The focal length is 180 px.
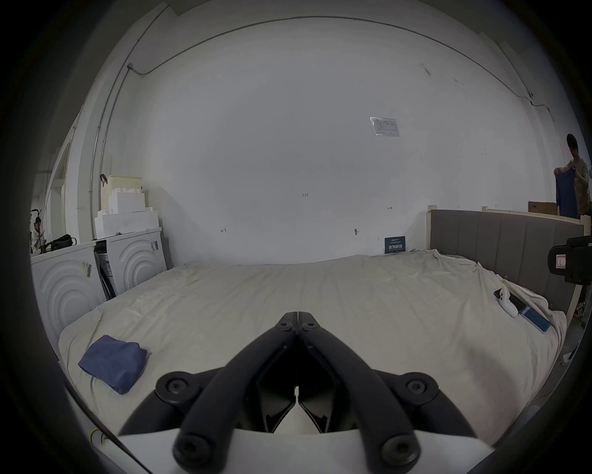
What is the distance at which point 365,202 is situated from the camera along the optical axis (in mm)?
1149

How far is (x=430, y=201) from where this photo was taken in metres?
1.091

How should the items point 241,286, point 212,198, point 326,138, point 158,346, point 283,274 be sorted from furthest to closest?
point 212,198, point 326,138, point 283,274, point 241,286, point 158,346

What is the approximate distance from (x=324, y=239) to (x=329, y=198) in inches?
11.21

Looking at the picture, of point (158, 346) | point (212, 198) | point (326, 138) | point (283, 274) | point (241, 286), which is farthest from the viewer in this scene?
point (212, 198)

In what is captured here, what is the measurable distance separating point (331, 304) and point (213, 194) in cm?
115.5

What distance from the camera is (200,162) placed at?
1.203 meters

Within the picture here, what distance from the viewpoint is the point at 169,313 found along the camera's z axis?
1.716ft

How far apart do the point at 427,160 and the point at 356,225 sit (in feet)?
2.702

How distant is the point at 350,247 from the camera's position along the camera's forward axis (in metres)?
1.201

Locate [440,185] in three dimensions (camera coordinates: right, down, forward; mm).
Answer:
(1165, -417, 1060)

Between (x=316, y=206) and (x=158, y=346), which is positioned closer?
(x=158, y=346)

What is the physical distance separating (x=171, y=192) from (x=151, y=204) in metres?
0.327

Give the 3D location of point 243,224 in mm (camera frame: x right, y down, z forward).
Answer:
(-394, -98, 1247)

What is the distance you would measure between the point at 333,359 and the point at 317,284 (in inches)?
29.32

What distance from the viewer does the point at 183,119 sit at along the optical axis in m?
1.150

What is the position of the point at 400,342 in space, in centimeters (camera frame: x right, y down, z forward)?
(26.9, 27.2, 34.8)

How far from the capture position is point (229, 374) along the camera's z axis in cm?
5.0

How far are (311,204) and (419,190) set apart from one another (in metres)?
0.850

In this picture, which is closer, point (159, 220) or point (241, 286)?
point (241, 286)

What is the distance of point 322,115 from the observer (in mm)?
1072

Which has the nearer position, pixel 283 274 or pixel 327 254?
pixel 283 274

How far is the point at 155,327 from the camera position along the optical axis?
42.8 centimetres
